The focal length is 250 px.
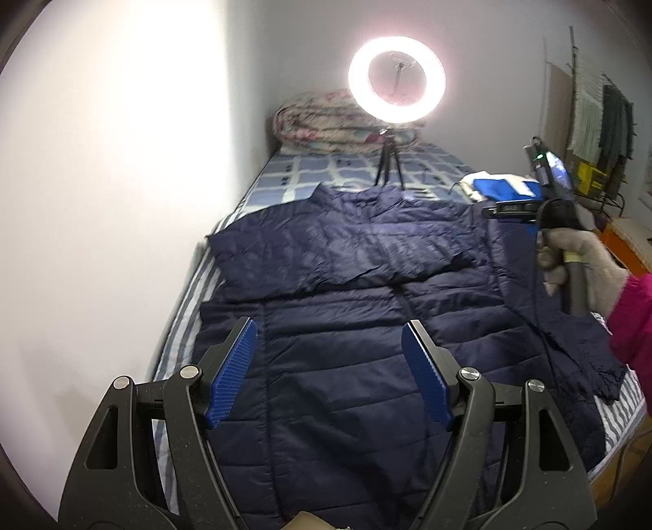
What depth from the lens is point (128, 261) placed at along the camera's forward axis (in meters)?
0.264

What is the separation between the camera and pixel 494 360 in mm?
240

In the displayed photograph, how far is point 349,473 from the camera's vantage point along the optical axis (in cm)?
16.2

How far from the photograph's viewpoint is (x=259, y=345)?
28.8cm

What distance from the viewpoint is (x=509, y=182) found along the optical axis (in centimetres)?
54.2

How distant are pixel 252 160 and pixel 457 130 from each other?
4.814 feet

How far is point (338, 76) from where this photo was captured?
1191mm

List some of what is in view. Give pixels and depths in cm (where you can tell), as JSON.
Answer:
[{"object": "lit ring light", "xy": [396, 80]}, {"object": "small tripod", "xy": [387, 163], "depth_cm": 68.6}, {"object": "navy quilted puffer jacket", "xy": [346, 367], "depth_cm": 25.5}, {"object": "blue checked bedsheet", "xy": [294, 171], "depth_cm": 91.5}, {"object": "folded quilt", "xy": [326, 122], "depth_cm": 103.1}, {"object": "sleeve", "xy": [571, 338]}]

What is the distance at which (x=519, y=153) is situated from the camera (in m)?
1.540

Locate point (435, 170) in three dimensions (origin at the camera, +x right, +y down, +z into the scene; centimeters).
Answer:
(46.1, -37.8, 96.7)

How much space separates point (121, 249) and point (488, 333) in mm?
502

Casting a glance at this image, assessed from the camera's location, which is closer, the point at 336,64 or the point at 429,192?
the point at 429,192

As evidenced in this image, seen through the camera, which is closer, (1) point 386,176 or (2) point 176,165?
(2) point 176,165

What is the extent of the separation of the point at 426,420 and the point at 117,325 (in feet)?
1.200

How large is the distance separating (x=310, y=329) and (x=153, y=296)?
0.249 m

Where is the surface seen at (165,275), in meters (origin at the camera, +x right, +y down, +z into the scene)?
(-0.270, 0.029, 0.355)

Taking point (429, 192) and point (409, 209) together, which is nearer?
point (409, 209)

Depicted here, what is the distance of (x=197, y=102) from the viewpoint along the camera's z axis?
0.415 m
